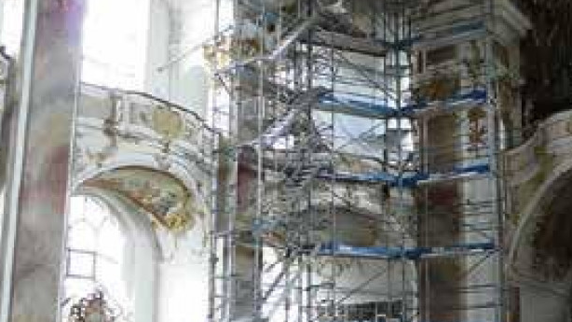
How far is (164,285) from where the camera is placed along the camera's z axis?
14585 millimetres

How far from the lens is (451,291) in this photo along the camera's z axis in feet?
50.0

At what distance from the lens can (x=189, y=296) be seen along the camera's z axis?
14.3 m

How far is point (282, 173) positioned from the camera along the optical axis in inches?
573

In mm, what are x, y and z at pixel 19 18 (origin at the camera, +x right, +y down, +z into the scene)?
(-3300, -1765, 11532)

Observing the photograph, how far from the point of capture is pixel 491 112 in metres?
15.2

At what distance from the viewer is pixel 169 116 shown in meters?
13.4

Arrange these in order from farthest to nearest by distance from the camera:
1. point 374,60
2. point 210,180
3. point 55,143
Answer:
point 374,60
point 210,180
point 55,143

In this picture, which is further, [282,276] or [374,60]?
[374,60]

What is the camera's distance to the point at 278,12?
15827 millimetres

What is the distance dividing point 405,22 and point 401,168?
10.7 ft

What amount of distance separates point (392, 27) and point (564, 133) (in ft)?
13.8

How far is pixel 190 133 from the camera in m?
13.8

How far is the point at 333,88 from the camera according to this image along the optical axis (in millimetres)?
15854

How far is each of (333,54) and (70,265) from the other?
5704 millimetres

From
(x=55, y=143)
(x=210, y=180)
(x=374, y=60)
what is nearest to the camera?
(x=55, y=143)

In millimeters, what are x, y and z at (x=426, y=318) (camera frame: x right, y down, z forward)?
(2419, 2719, 15349)

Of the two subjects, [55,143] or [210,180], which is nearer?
[55,143]

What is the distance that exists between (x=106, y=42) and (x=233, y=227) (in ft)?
12.0

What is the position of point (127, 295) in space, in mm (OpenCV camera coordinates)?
(-2503, 2127, 14428)

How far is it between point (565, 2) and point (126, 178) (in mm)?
8633

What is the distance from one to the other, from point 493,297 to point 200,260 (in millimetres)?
4868
